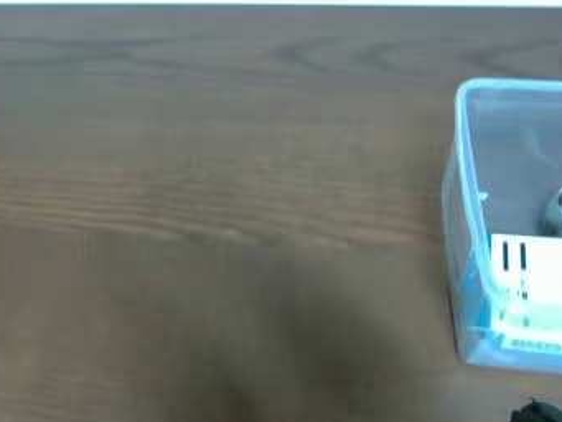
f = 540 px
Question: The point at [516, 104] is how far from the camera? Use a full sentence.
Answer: Measured from the camera, the point at [516, 104] is 39.0 centimetres away.

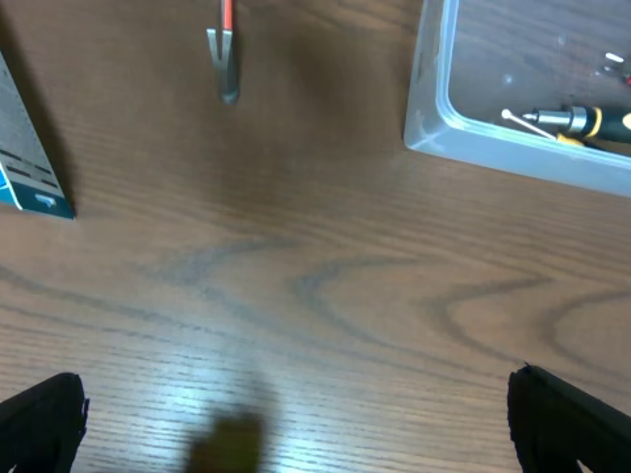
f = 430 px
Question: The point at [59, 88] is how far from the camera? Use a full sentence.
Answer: Measured from the camera, the point at [59, 88] is 31.4 centimetres away.

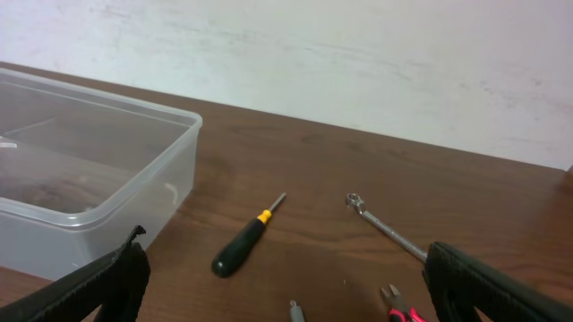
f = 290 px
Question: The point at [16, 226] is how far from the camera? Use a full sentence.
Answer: Measured from the camera, the point at [16, 226] is 19.3 centimetres away.

